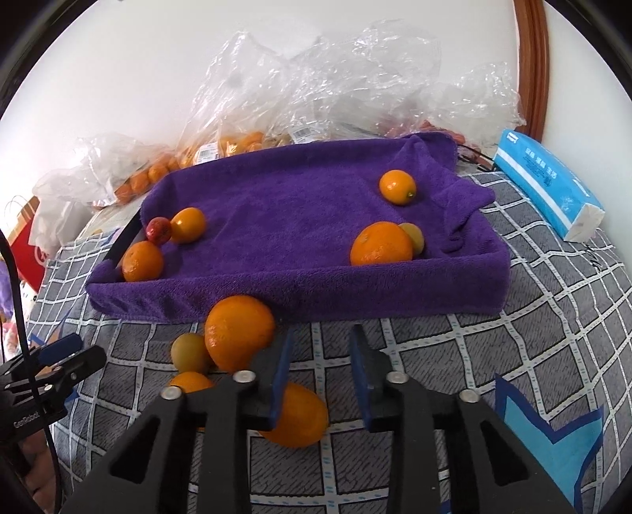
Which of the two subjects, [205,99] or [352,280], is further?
[205,99]

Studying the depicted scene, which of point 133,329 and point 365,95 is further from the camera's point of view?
point 365,95

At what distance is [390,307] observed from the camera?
134mm

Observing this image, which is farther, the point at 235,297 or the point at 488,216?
the point at 488,216

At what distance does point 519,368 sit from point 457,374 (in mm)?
44

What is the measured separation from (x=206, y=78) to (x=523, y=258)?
0.46 metres

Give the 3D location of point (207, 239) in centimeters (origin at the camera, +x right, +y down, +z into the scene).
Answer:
(-10.4, -2.8, 20.6)

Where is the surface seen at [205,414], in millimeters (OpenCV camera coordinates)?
(-37, 47, 62)

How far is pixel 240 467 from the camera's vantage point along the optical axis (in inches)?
1.76

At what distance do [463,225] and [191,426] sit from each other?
201 mm

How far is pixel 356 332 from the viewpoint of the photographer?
10.9 cm

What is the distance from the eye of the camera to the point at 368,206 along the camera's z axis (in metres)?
0.21

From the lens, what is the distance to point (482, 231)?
0.14 metres

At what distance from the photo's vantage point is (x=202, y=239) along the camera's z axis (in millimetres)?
208

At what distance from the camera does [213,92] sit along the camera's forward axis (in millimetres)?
279

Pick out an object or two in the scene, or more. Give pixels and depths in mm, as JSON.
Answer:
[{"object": "purple tray", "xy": [316, 292], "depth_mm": 128}]

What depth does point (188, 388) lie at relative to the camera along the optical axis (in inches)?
3.78

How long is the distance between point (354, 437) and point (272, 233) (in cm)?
16.4
